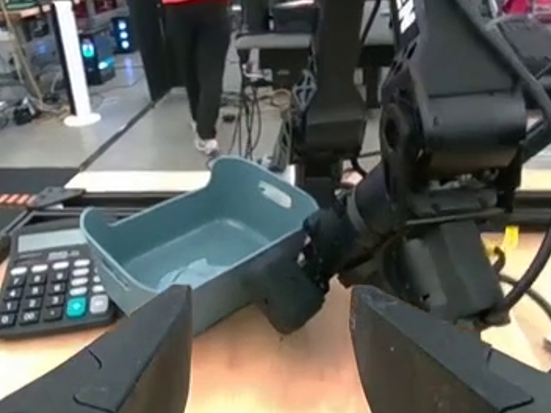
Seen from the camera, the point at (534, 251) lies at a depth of 21.6 in.
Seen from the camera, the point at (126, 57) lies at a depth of 215.5 in.
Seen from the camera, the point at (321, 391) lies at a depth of 15.1 in.
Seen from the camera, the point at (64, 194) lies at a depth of 26.6 in.
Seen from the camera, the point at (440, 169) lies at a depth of 11.4 in.
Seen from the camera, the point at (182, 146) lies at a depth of 131.1 in.
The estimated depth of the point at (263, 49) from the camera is 39.8 in.
